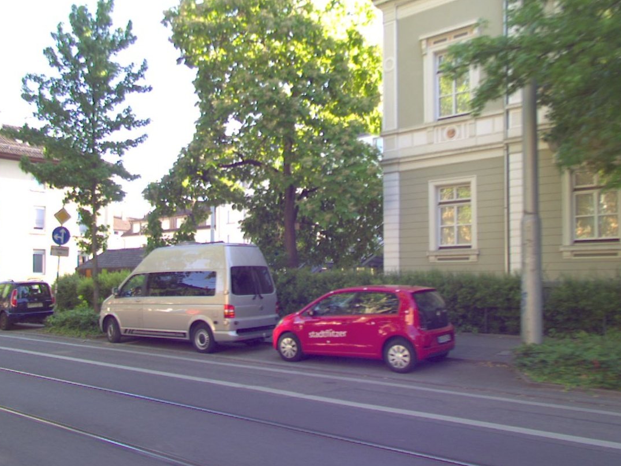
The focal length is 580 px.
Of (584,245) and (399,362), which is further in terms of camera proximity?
(584,245)

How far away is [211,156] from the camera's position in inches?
808

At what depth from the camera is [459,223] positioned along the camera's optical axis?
656 inches

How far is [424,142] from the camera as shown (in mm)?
17175

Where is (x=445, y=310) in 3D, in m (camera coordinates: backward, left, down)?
(-10.48, -2.41, 1.35)

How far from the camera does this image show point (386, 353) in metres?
10.2

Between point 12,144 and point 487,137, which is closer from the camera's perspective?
point 487,137

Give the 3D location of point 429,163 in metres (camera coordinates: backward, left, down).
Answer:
(-17.07, -3.39, -1.95)

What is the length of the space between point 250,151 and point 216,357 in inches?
450

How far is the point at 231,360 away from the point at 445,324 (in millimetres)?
4268

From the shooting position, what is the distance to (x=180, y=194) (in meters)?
20.6

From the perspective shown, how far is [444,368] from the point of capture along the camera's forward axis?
10245 mm

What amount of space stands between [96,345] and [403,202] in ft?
31.3

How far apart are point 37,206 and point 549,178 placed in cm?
3526

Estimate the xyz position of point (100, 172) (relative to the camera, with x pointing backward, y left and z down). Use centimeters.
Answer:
(-1655, 613, -171)

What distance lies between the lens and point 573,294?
1292 centimetres

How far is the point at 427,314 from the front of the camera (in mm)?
10156

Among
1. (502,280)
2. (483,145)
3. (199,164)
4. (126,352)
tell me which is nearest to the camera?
(126,352)

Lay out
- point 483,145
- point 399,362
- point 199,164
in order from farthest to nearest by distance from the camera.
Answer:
1. point 199,164
2. point 483,145
3. point 399,362

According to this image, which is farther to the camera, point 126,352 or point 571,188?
point 571,188

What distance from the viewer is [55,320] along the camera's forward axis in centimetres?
1669

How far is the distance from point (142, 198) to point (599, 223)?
14.2 metres

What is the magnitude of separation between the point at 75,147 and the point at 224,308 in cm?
814
